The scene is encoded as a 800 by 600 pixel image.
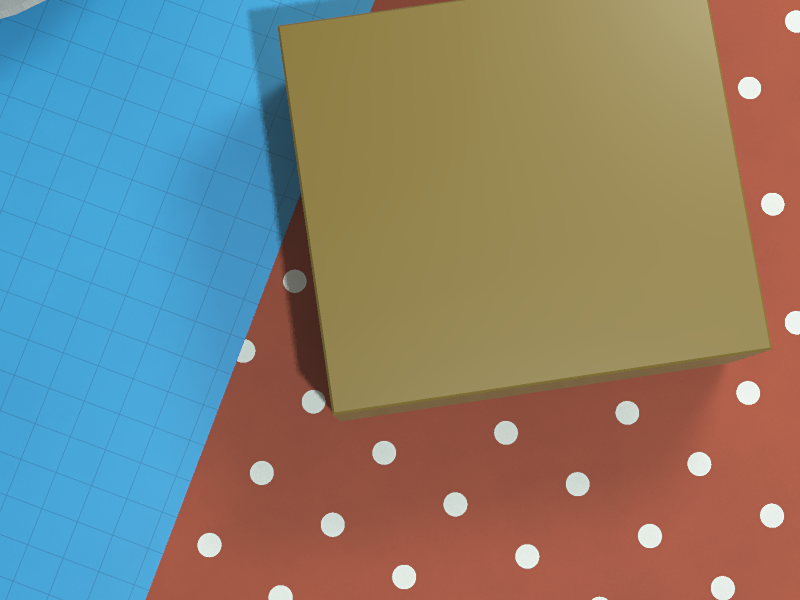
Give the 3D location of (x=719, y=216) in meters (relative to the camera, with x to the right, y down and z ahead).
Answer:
(0.114, -0.030, 0.490)

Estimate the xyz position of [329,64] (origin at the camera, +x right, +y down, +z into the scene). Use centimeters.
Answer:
(-2.5, -8.5, 49.6)

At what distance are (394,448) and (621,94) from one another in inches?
6.50

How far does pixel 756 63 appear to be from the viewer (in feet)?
1.862

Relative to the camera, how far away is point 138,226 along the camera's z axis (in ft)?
1.830

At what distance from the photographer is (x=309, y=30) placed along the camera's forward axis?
0.498 metres

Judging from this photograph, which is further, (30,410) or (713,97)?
(30,410)

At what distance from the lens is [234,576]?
1.777ft

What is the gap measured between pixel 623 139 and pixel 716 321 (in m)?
0.073

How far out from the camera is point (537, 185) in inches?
19.34

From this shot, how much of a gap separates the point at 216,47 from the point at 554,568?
0.252 metres

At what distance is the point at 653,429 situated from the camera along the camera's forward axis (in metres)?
0.549

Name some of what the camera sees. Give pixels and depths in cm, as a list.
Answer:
- box [518, 198]: 49.1 cm

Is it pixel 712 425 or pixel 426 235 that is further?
pixel 712 425

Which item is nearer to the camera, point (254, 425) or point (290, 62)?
point (290, 62)

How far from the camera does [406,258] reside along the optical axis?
48.8 cm

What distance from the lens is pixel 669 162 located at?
19.39 inches

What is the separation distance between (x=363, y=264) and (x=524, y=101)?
3.26 inches
